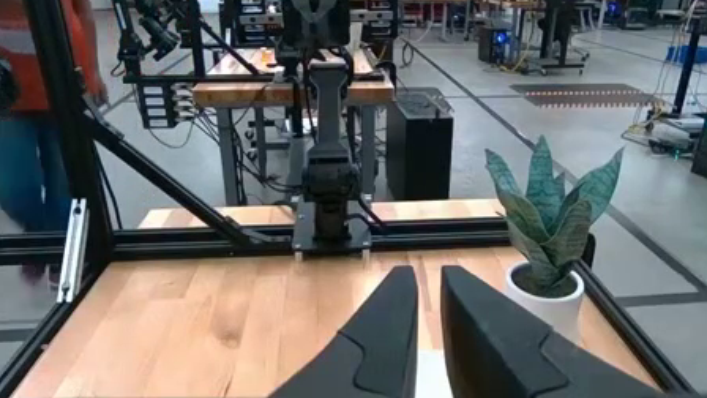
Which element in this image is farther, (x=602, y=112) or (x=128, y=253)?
(x=602, y=112)

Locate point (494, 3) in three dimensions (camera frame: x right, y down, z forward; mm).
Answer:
(1566, -2156, 5562)

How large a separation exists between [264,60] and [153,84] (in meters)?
0.485

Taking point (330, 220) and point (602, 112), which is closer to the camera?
point (330, 220)

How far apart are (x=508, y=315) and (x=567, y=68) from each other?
686.3 centimetres

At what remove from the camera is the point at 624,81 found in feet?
18.164

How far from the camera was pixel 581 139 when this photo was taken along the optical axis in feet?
12.985

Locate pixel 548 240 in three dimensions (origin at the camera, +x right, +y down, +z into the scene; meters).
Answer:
(0.217, 0.046, 0.556)

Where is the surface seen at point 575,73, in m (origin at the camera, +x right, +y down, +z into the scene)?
(2.662, -1.506, 5.968)

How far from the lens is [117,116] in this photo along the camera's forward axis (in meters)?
3.875

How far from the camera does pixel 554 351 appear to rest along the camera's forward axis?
0.067 meters

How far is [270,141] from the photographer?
11.304 ft

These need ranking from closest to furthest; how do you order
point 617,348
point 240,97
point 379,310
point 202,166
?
point 379,310 < point 617,348 < point 240,97 < point 202,166

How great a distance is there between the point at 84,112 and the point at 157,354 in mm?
348

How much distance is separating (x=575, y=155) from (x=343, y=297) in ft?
11.022

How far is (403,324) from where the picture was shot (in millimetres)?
77

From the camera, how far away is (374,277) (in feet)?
2.511

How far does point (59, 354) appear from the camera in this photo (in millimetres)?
625

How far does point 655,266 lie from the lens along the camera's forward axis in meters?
2.330

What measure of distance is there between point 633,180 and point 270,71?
2.519 m

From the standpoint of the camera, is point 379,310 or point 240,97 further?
point 240,97

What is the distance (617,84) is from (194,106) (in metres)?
4.955

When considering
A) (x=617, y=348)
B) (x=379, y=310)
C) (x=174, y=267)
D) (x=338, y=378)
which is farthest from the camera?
(x=174, y=267)
